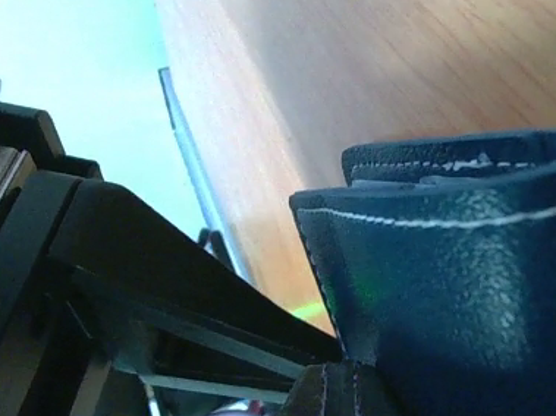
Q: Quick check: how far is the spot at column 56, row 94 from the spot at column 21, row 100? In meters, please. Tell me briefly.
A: The spot at column 56, row 94 and the spot at column 21, row 100 are 0.032 meters apart.
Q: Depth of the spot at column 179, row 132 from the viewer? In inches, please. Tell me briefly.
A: The spot at column 179, row 132 has a depth from the camera of 22.4 inches.
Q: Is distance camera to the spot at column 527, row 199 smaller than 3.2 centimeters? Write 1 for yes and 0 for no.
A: 0
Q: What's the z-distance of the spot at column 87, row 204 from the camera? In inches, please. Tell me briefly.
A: In this image, the depth of the spot at column 87, row 204 is roughly 4.5 inches.
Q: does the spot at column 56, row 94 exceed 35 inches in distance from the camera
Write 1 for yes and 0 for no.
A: 0
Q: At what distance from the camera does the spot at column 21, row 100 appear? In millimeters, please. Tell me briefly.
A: The estimated depth of the spot at column 21, row 100 from the camera is 586 millimeters.
